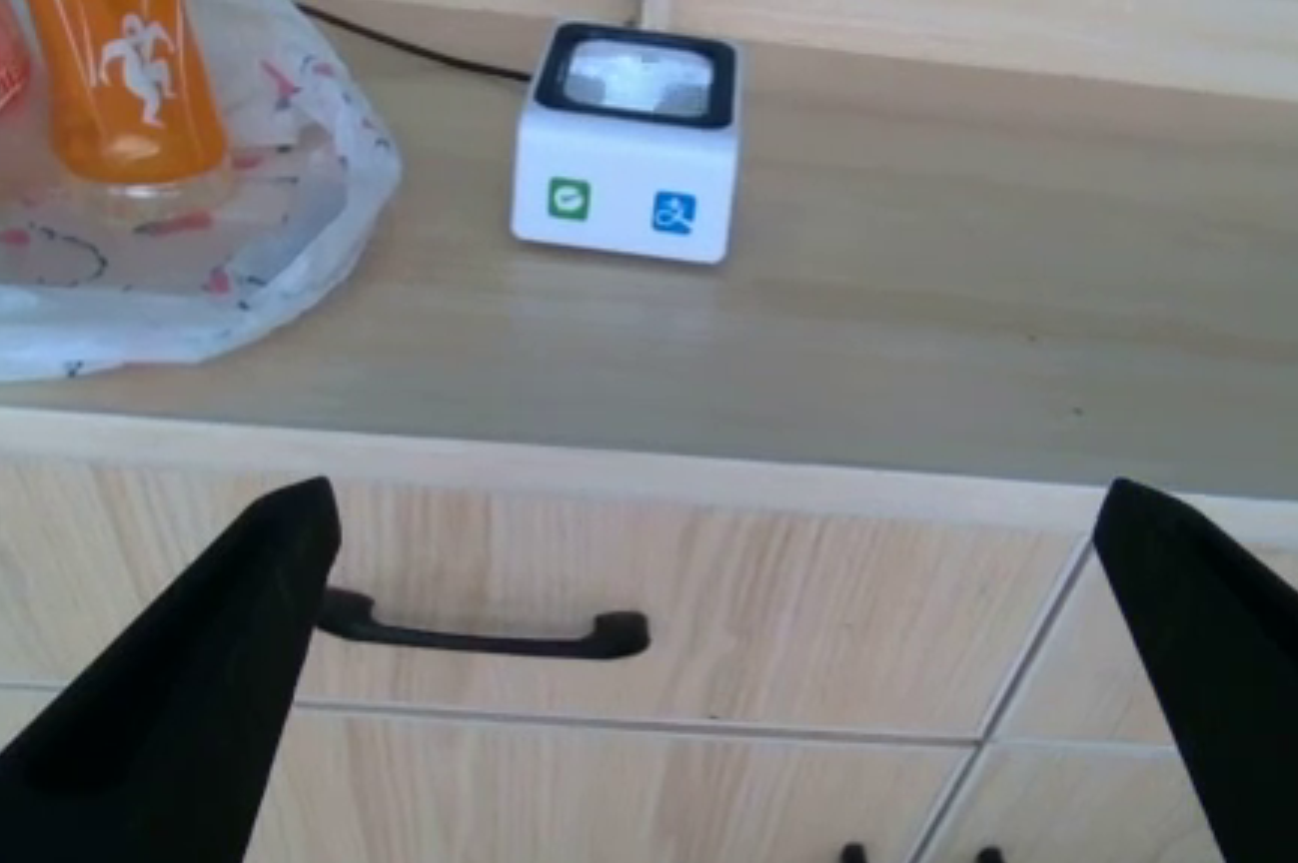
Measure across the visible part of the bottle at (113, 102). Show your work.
Real size ≈ 5.9 cm
Opposite edges: (53, 113), (206, 87)
Size in pixels = √((206 - 53)² + (113 - 87)²) = 155 px
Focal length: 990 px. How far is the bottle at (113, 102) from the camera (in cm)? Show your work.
Distance = focal length × real size / size in pixels = 990 × 5.9 / 155 = 37.7 cm
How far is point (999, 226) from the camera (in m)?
0.510
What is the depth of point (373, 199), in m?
0.383
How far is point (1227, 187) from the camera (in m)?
0.594
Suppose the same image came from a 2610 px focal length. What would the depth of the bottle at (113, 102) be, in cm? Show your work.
Distance = focal length × real size / size in pixels = 2610 × 5.9 / 155 = 99.3 cm
